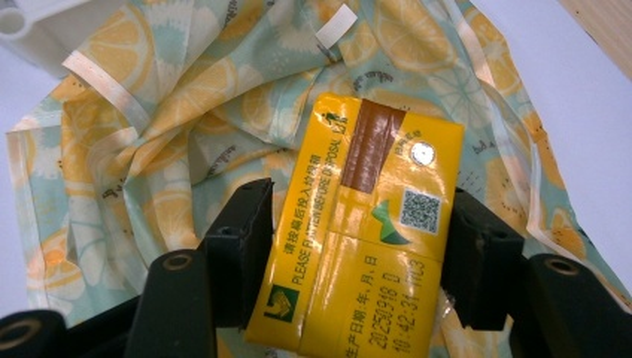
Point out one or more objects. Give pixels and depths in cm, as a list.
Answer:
- yellow drink carton (358, 230): 6.4 cm

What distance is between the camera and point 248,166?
181 mm

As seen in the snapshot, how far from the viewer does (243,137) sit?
0.177m

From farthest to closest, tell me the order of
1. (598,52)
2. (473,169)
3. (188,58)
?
(598,52) > (473,169) > (188,58)

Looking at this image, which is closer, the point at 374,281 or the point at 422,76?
the point at 374,281

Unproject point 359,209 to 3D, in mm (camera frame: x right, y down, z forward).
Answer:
(9, 6, 65)

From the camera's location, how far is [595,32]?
0.882ft

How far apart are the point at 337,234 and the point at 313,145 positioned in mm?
19

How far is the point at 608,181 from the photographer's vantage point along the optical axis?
0.687 feet

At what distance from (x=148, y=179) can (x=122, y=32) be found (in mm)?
59

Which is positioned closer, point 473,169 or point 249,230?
point 249,230

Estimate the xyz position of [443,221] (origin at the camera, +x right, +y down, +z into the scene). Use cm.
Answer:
(2.6, 0.9, 6.6)

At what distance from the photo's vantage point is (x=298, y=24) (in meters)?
0.170

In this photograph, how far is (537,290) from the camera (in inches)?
2.36

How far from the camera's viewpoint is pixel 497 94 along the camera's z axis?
7.01 inches

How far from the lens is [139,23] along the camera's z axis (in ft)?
0.411

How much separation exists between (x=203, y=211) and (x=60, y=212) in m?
0.072

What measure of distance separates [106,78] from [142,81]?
0.039 feet
